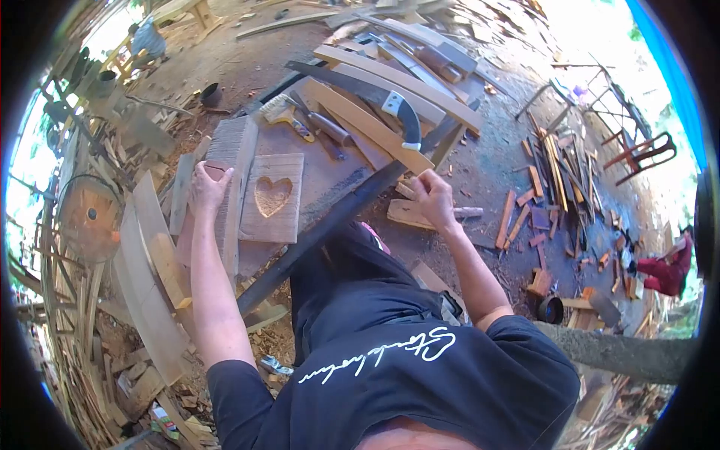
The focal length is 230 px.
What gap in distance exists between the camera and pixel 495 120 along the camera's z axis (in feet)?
4.431

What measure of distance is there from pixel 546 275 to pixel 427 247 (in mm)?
821

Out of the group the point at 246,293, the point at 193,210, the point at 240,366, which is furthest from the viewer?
the point at 246,293

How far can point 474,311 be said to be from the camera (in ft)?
1.240

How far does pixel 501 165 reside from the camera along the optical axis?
1.240 meters

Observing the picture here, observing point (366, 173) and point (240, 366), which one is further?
point (366, 173)

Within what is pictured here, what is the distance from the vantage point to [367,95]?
51.4cm

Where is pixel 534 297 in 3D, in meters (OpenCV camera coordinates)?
(1.084, 0.442, 1.083)

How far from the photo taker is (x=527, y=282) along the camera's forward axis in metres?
1.081

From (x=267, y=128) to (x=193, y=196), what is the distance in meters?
0.306

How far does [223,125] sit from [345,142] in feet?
1.116

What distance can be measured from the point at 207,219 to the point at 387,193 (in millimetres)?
994

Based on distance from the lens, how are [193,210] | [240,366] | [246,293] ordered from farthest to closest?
[246,293]
[193,210]
[240,366]

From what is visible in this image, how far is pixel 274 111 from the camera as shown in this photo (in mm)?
568

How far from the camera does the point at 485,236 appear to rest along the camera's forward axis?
45.96 inches

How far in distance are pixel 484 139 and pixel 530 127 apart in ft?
1.775

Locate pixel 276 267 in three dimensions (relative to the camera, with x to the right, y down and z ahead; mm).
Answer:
(-196, 97, 512)

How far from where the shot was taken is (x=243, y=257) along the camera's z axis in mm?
507

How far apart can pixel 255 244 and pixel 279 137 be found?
293 mm

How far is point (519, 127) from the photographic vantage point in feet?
4.333

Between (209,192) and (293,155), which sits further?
(293,155)

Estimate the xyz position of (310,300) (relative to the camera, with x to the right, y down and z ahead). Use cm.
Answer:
(-11.6, 17.3, 51.3)
